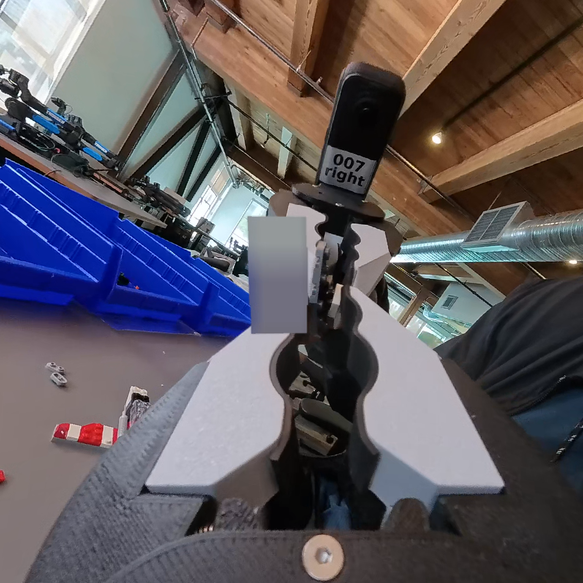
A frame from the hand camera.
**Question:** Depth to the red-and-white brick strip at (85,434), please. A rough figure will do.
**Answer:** About 0.3m

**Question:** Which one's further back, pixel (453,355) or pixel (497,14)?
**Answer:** Pixel (497,14)

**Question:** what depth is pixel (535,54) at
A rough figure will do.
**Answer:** About 2.6m

